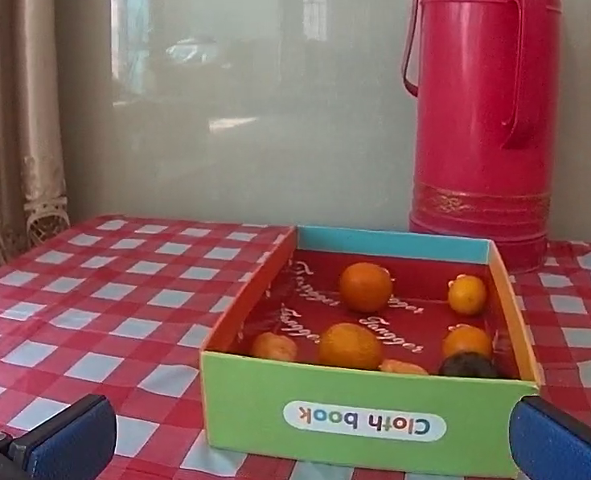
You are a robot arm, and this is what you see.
the spot at (360, 73) observed depth: 69 centimeters
the spot at (564, 461) observed depth: 11 centimeters
the spot at (417, 34) observed depth: 60 centimeters
the spot at (341, 313) observed depth: 47 centimeters
the spot at (586, 289) observed depth: 51 centimeters
the spot at (231, 91) observed depth: 73 centimeters
distance camera to the spot at (317, 305): 48 centimeters
est. distance the spot at (586, 289) to the spot at (360, 73): 36 centimeters
